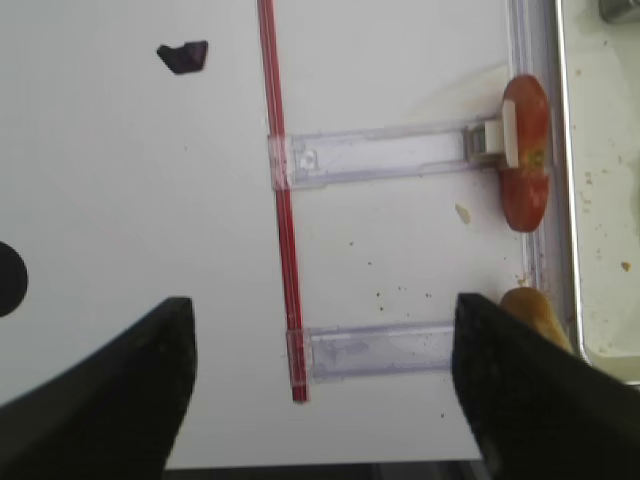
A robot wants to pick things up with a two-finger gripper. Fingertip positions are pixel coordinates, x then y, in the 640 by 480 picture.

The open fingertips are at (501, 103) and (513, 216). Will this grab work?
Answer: No

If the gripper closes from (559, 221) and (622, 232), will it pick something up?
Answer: No

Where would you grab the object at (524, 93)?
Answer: [[460, 165], [552, 152]]

